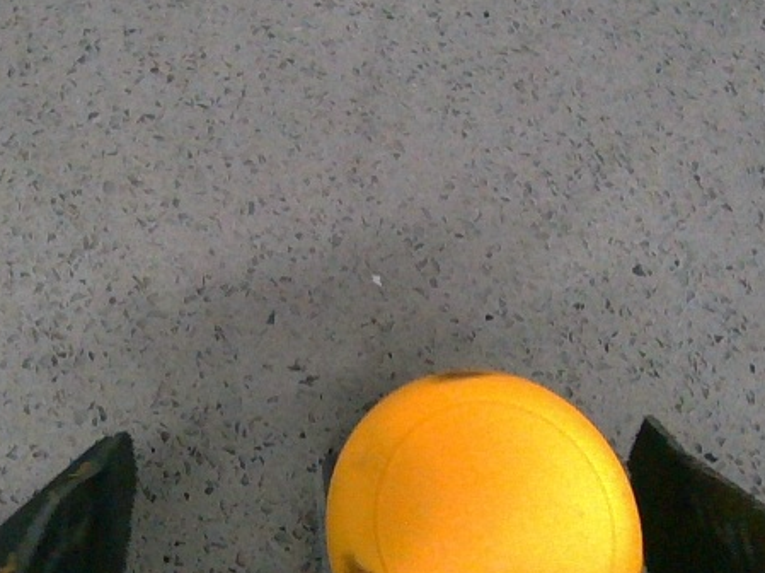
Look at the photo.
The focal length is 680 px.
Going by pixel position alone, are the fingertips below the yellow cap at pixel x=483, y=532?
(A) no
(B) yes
(A) no
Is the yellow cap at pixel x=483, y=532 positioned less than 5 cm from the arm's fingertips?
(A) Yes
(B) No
(A) Yes
